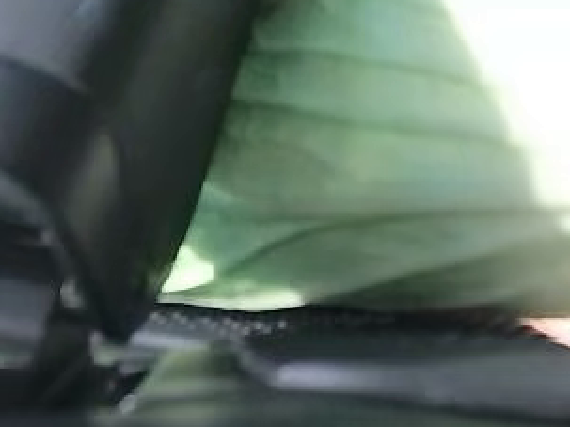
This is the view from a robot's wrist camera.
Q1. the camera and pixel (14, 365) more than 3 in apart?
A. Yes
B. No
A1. B

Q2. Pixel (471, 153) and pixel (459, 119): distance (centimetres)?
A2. 0.5 cm

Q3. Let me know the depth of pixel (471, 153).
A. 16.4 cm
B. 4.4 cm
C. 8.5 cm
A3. C

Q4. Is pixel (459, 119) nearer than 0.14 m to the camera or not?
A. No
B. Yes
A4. B

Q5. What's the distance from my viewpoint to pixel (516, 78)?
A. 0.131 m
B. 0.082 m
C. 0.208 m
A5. B

